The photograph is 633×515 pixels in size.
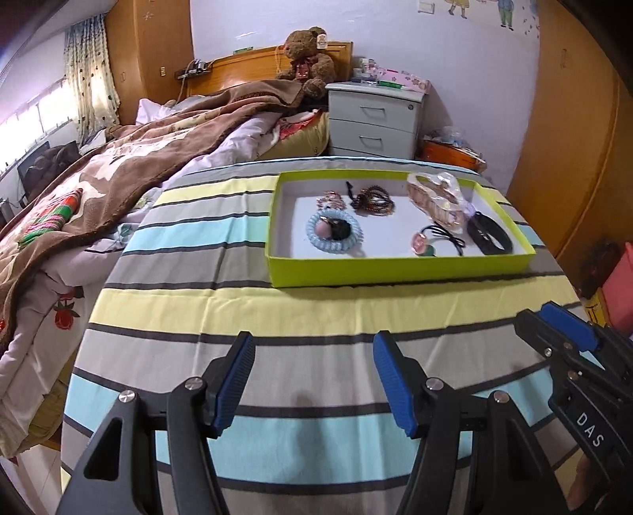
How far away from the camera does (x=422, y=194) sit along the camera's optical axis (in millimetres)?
252

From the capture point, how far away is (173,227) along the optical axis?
10.38 inches

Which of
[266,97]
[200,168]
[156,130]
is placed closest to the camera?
[200,168]

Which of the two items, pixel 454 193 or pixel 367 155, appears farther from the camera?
pixel 367 155

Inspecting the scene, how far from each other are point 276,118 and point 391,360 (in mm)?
1009

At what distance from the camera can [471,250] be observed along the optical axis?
225mm

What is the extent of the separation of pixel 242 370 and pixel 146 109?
213.1 cm

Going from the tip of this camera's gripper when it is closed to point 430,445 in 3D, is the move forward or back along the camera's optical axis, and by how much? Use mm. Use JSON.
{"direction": "back", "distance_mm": 82}

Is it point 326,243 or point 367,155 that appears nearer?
point 326,243

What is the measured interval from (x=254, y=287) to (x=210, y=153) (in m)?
0.587

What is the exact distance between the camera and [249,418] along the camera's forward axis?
5.16 inches

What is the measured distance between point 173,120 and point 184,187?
107.4 centimetres

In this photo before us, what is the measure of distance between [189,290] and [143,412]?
5.98 inches

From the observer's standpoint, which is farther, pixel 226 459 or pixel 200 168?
pixel 200 168

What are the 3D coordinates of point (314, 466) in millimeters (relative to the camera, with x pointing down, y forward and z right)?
(115, 110, 1)

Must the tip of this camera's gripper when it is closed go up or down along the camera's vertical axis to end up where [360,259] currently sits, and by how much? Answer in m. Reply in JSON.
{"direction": "up", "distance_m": 0.044}

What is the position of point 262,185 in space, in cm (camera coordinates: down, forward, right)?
(-11.9, 31.6, -7.0)

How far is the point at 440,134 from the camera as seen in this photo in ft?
3.386

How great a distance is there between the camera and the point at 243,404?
137 millimetres

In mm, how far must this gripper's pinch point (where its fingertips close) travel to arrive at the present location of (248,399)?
64

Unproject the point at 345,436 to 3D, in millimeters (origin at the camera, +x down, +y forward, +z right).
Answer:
(100, 123, 20)

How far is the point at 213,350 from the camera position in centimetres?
16.2

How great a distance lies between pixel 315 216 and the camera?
0.240 m

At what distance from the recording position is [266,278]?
0.206 meters

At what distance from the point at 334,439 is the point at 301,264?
123mm

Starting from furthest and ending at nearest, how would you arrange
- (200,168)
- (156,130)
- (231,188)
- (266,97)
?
1. (156,130)
2. (266,97)
3. (200,168)
4. (231,188)

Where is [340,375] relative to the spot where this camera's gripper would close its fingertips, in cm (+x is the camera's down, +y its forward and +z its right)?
(3.4, 2.1, 1.8)
